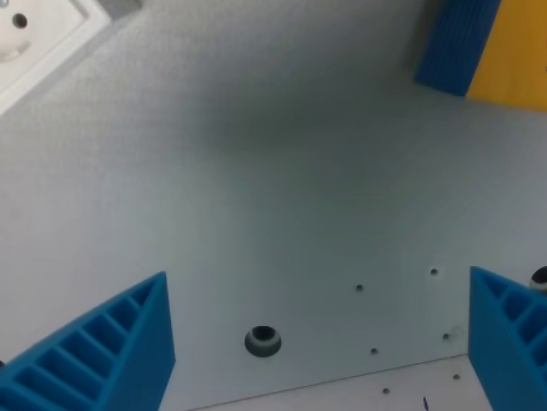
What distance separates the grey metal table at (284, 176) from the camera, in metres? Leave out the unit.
0.414
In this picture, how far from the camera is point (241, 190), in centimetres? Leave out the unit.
41.8
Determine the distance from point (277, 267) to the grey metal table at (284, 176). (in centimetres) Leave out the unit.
5.7
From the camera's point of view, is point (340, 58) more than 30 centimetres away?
Yes
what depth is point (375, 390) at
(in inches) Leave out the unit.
18.6
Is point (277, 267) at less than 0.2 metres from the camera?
No
